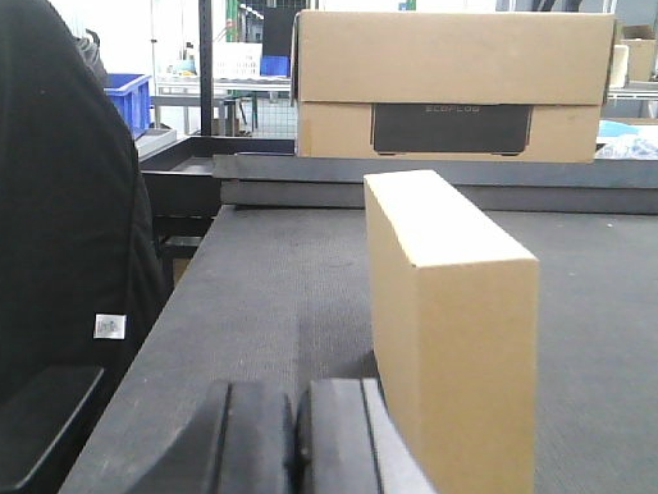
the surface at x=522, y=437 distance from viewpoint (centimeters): 30
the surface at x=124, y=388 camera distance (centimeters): 47
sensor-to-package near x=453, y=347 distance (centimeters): 29
